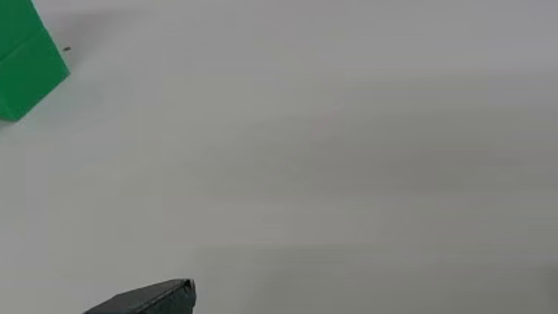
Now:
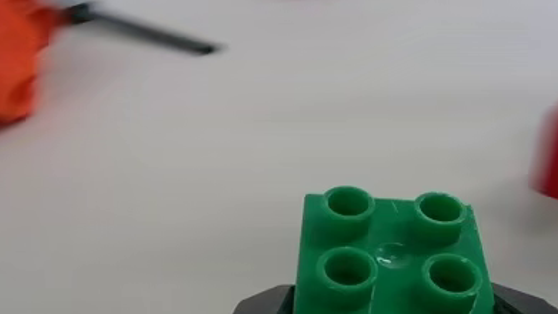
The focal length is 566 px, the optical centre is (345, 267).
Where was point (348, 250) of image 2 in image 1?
moved
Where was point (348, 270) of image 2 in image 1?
moved
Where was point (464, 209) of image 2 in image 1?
moved
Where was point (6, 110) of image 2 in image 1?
out of view
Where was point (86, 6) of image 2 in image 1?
out of view
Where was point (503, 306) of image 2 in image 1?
on the gripper
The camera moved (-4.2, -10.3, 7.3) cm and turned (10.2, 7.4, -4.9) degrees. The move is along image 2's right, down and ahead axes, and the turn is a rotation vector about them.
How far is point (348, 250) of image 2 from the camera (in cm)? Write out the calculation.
Match in image 1: it moved, so can't triangulate
Depth: about 8.8 cm
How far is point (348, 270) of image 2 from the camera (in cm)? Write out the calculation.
Match in image 1: it moved, so can't triangulate
Depth: about 8.9 cm
